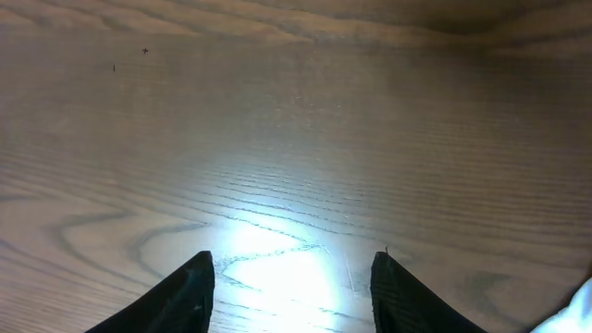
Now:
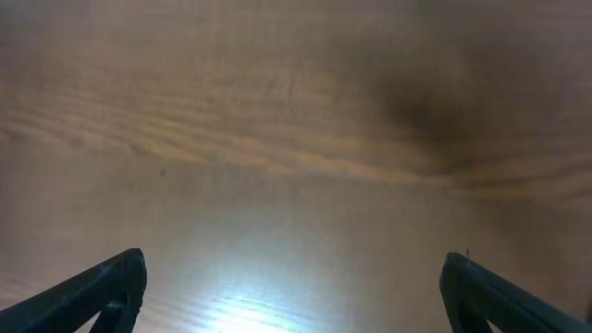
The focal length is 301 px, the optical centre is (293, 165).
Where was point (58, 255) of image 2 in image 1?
[51, 149]
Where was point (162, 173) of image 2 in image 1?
[145, 51]
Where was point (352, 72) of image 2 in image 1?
out of view
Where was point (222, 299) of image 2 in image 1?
[226, 185]
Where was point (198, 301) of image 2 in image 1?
[201, 187]
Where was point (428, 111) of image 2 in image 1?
out of view
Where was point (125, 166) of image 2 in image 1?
[102, 46]
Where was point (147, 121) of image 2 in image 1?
out of view
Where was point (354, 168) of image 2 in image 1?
[371, 30]
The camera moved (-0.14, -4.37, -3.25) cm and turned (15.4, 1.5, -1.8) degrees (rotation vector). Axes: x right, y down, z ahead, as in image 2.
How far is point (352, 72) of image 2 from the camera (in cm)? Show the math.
Match in image 1: out of view, so can't triangulate
Depth ≈ 32.2 cm
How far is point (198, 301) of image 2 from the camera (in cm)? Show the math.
Match in image 1: (201, 187)
Lens distortion: small
Without the rotation = (201, 187) rotated by (-15.4, -1.5, 1.8) degrees = (185, 269)
Disparity in y = 269 - 301 = -32 px
Pixels from centre = 269 - 165 = 104 px
Depth = (focal length * move down - pixels from centre * move ahead) / disparity = (301 * (-4.37) - 104 * (-3.25)) / (-32) = (-1315.37 - (-338)) / (-32) = -977.37 / (-32) = 30.5 cm
